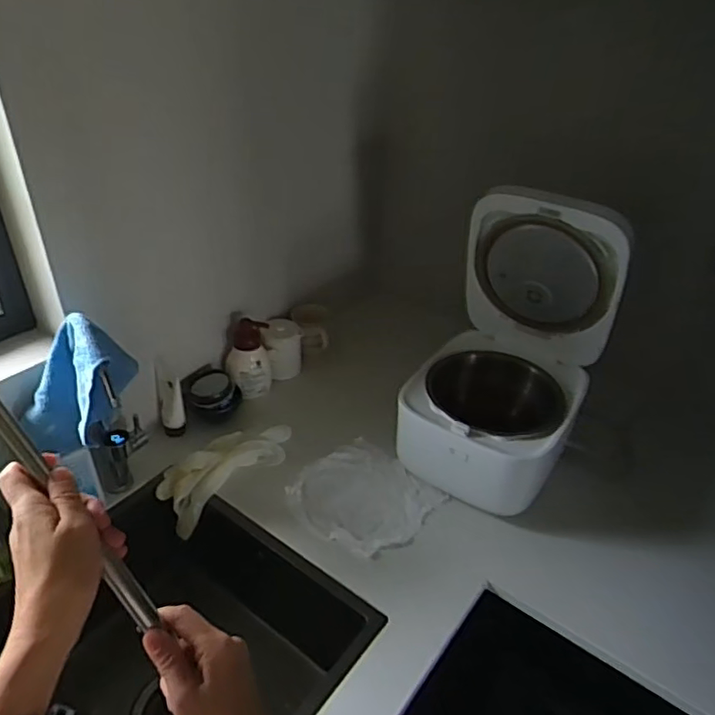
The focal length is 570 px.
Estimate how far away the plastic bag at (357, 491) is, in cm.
94.0
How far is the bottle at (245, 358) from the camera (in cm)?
110.1
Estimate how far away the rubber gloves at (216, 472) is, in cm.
99.5
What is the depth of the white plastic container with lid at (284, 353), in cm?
117.1
